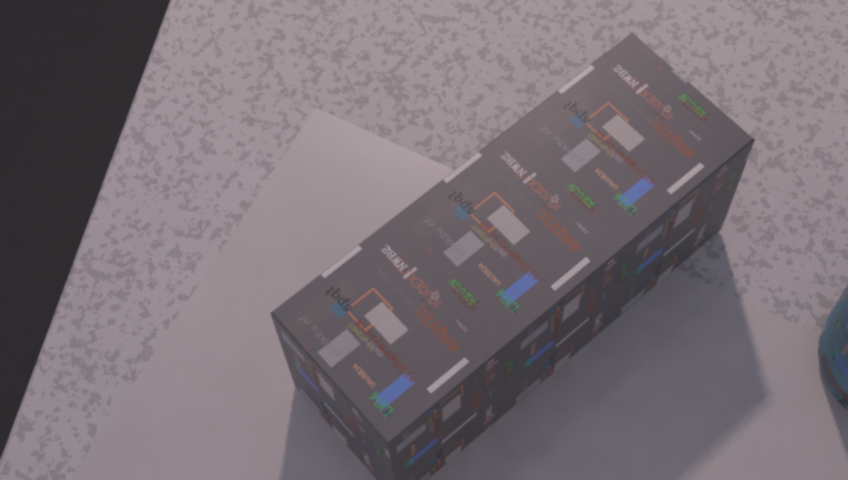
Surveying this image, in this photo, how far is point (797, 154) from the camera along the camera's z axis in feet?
2.051

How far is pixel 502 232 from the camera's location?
520mm

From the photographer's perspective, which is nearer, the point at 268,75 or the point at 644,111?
the point at 644,111

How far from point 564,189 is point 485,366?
0.080 metres

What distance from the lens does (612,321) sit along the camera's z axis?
0.587 meters

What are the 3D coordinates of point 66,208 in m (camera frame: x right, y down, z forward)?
(-0.365, -0.032, 1.371)

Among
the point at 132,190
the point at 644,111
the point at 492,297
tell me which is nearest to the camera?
the point at 492,297

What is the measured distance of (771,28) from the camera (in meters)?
0.657

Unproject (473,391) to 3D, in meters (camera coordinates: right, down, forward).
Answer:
(0.019, 0.058, 0.512)

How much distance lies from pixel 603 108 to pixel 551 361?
0.108 meters

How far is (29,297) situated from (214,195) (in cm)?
76.5

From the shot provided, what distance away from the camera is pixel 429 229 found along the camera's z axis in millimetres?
521

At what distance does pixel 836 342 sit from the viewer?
547mm

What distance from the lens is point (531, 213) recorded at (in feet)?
1.716

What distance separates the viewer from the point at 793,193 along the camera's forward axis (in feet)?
2.022

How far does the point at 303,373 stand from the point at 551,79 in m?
0.203

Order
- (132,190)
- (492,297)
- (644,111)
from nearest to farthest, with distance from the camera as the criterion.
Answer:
(492,297) → (644,111) → (132,190)

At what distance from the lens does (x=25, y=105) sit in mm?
1427

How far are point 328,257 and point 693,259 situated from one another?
0.539 ft

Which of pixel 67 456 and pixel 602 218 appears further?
pixel 67 456

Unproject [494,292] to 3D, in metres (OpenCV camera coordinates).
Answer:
(0.027, 0.020, 0.509)

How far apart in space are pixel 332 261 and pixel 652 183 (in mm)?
157

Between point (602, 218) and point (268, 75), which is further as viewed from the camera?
point (268, 75)
